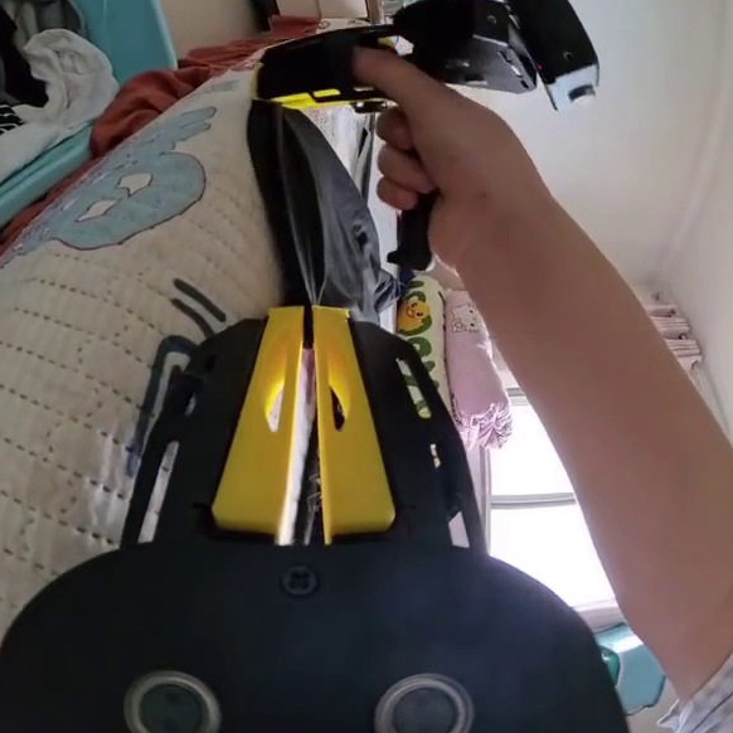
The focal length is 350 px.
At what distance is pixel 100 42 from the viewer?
20.2 centimetres

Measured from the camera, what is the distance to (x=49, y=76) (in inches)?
7.45

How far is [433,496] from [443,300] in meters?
1.901

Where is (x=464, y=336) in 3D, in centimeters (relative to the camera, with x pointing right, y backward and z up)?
(47.4, -169.0, 13.3)

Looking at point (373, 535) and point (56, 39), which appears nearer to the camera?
point (373, 535)

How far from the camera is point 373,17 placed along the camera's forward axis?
2.886ft

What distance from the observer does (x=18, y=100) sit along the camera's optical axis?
0.177 m

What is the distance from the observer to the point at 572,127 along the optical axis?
1583mm

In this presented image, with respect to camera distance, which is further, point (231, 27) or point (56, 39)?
point (231, 27)

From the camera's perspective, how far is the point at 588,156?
5.581 feet

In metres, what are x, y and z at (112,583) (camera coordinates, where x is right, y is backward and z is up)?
(-0.039, -0.043, -0.038)

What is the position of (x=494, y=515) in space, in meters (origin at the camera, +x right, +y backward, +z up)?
(0.789, -2.041, -0.917)

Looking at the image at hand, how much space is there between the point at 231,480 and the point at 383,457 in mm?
33

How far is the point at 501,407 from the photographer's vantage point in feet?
4.981

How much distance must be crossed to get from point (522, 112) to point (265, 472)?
2264 mm

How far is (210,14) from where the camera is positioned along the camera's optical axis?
25.34 inches

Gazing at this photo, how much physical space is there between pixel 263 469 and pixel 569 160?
2455 mm

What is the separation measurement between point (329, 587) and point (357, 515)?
0.018 m

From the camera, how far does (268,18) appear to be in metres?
0.837

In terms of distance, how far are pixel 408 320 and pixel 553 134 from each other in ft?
4.668

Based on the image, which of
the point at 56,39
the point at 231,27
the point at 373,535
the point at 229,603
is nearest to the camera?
the point at 229,603

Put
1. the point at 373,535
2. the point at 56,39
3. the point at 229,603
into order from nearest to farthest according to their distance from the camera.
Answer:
the point at 229,603 < the point at 373,535 < the point at 56,39
